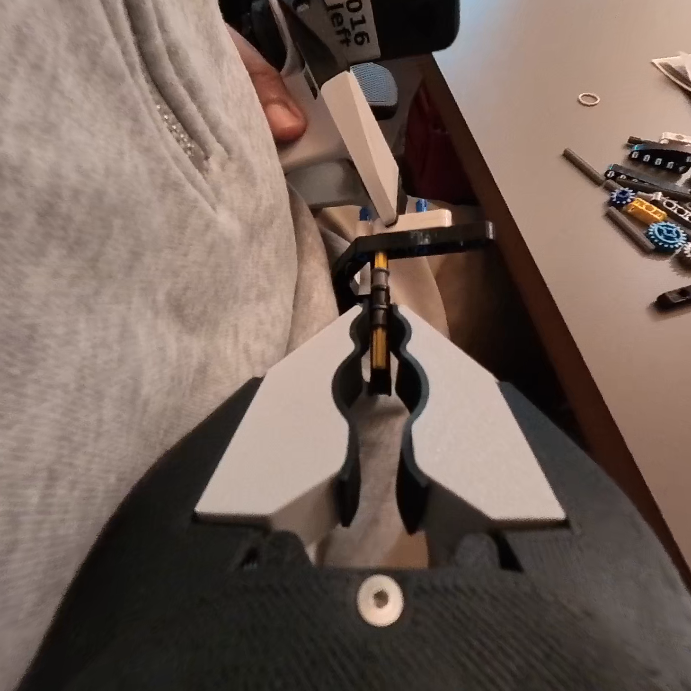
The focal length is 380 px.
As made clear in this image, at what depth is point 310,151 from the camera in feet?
0.537

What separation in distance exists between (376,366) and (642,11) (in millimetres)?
498

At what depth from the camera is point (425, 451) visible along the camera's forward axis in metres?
0.074

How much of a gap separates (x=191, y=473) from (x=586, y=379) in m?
0.197

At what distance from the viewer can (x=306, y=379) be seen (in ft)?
0.313

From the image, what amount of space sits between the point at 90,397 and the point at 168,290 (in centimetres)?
3.2

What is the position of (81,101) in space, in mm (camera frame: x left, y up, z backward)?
(44, 41, -69)

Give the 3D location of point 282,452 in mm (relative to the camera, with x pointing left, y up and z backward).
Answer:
(12, -21, -77)

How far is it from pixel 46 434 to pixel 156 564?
25 mm

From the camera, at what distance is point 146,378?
8.2 cm

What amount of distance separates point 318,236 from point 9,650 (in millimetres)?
163

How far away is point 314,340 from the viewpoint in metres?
0.110

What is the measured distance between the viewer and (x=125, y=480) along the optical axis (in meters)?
0.079

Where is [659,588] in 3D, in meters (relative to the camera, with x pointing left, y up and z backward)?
(-0.045, -0.035, -0.051)

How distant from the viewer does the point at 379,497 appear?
0.540 feet

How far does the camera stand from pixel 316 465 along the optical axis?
7.3 cm

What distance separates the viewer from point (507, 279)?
0.273m

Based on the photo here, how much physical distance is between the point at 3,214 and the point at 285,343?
0.095 meters
